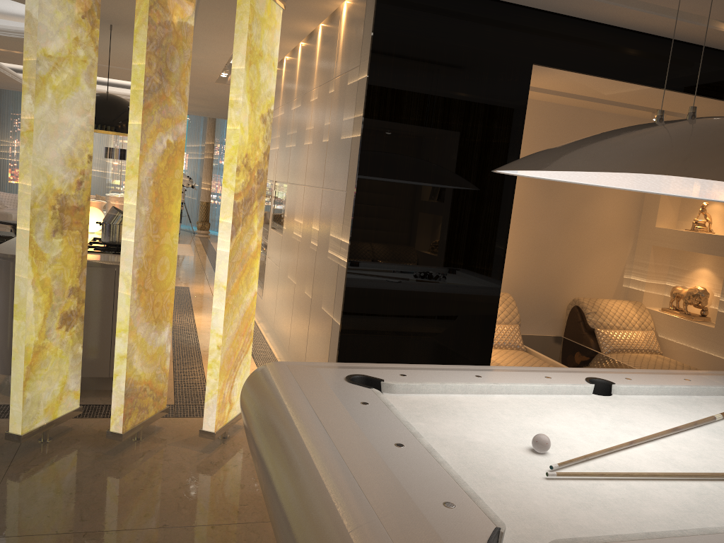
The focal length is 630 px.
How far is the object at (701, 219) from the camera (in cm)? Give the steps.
Edges: (705, 201), (705, 233)
Real span ~ 24.8 cm
Apparent span = 233 - 201 = 32 px
Distance = focal length * real span / apparent span = 630 * 24.8 / 32 = 488.2 cm
